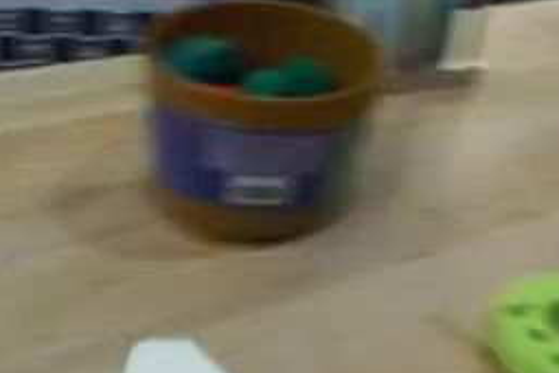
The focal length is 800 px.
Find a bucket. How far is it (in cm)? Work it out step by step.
Position in the image: (253, 154)
Edge pixels: (150, 120), (364, 120)
Apparent span = 364 - 150 = 214 px
Real span ≈ 11.8 cm
Depth = focal length · real span / apparent span = 800 · 11.8 / 214 = 44.1 cm
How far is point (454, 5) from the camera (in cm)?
64.6
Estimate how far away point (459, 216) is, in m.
0.525
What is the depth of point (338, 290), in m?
0.449
